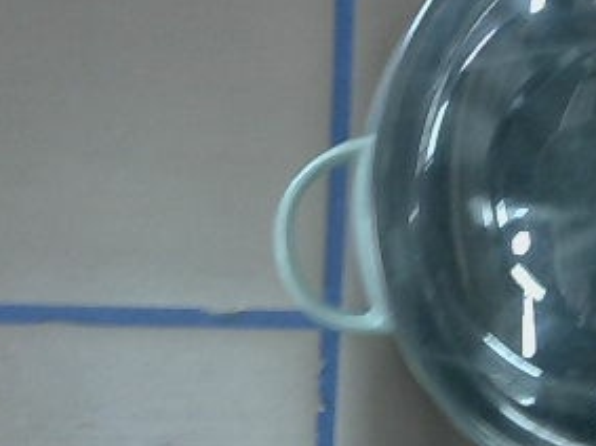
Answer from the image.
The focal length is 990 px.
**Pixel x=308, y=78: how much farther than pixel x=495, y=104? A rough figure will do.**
3 inches

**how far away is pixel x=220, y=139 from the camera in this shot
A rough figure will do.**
19 inches

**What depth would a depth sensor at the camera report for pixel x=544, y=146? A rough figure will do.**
17 inches

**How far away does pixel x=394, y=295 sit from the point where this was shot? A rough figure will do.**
14 inches

